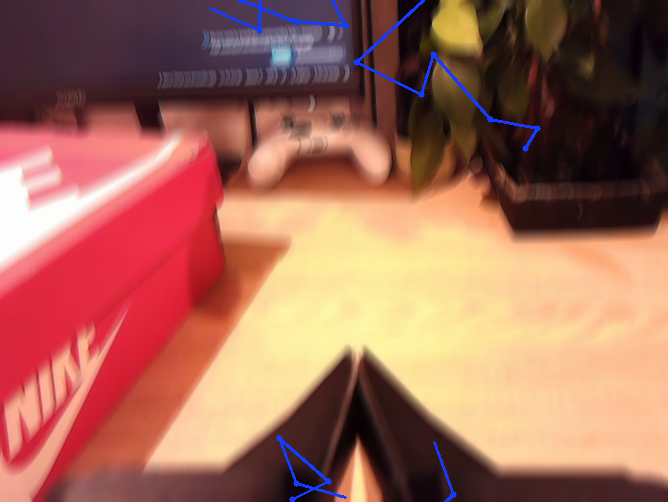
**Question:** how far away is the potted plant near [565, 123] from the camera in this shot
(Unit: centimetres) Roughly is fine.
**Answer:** It's roughly 44 centimetres from the lens.

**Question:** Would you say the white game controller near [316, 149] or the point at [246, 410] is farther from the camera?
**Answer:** The white game controller near [316, 149] is farther.

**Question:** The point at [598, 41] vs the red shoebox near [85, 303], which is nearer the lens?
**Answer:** The nearer one is the red shoebox near [85, 303].

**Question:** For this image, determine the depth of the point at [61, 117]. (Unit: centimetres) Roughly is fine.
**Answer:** It's 64 centimetres away.

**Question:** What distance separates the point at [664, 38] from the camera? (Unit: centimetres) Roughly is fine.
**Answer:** Around 35 centimetres.

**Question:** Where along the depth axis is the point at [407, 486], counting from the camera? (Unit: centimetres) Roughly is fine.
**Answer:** 7 centimetres, roughly.

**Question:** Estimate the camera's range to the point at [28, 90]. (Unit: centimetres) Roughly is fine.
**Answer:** Depth: 49 centimetres.

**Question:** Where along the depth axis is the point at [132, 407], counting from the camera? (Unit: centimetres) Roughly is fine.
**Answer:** Close to 30 centimetres.

